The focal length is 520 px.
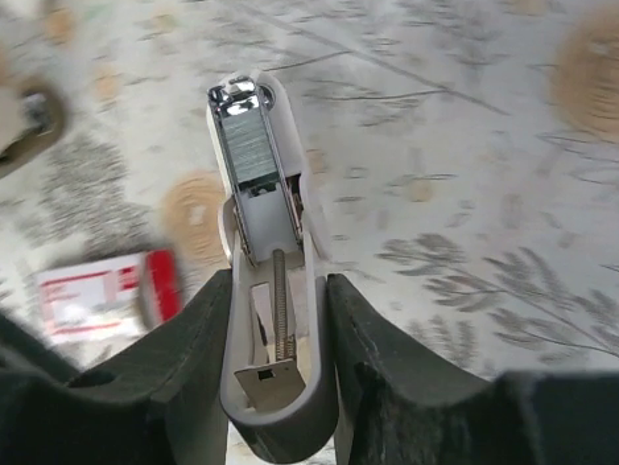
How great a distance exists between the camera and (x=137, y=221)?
0.243m

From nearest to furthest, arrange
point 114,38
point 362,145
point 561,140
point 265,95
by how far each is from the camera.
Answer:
point 265,95
point 561,140
point 362,145
point 114,38

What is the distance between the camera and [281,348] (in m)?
0.121

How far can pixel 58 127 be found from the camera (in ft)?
0.798

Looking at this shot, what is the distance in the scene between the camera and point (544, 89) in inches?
7.23

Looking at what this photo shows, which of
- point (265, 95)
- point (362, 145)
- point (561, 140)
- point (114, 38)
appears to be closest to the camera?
point (265, 95)

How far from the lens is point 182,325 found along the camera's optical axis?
0.327 feet

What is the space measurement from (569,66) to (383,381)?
15.5 cm

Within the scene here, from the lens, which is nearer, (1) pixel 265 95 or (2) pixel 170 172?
(1) pixel 265 95

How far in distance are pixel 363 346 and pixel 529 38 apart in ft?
0.470

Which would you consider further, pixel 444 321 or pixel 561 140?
pixel 444 321

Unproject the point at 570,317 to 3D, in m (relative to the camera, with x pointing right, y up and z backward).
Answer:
(0.097, -0.031, -0.196)

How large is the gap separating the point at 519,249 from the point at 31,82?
0.236 m

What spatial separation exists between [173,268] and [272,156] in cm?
11.2

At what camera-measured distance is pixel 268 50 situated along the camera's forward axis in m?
0.209

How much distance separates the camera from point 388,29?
0.639 feet

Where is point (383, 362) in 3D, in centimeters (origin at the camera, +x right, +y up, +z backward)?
(1.2, -2.1, -8.3)

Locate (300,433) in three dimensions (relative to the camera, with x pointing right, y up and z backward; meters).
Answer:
(-0.002, -0.040, -0.102)

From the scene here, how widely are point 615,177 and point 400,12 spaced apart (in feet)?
0.316

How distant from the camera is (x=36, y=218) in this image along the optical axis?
0.261m

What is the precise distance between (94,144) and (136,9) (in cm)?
6.6

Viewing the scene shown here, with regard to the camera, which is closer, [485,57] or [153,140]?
[485,57]

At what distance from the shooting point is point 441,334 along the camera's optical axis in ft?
0.692
